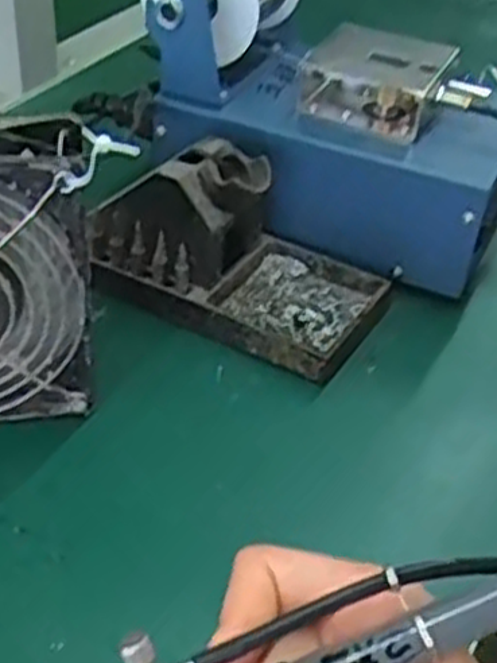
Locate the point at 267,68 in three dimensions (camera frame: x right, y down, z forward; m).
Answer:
(0.010, -0.144, 0.543)

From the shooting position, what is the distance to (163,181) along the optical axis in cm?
44.6

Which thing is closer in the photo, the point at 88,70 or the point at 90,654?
the point at 90,654

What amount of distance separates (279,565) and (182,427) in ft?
0.513

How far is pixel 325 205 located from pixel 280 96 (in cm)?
6.7

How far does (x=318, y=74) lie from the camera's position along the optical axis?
0.513m

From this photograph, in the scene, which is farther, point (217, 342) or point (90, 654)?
point (217, 342)

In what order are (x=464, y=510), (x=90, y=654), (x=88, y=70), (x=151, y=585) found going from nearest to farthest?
(x=90, y=654), (x=151, y=585), (x=464, y=510), (x=88, y=70)

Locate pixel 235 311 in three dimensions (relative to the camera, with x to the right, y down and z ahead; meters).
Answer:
(-0.007, -0.009, 0.472)

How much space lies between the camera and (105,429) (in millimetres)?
405

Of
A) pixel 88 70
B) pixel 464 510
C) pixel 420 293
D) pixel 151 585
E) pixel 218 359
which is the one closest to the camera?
pixel 151 585

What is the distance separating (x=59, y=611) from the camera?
0.334 meters

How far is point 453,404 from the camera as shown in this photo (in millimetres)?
452

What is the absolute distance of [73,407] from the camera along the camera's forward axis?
1.341ft

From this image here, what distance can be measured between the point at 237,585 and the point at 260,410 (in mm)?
172

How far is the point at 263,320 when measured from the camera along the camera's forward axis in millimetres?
470

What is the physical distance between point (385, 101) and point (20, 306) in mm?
233

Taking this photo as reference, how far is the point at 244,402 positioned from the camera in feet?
1.402

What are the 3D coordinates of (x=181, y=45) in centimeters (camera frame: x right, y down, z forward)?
(-3.4, -14.2, 49.0)

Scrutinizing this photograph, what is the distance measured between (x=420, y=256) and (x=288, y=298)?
70 millimetres

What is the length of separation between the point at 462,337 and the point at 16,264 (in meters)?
0.237

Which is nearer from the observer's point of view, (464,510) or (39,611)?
(39,611)

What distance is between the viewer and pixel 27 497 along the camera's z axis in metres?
0.373
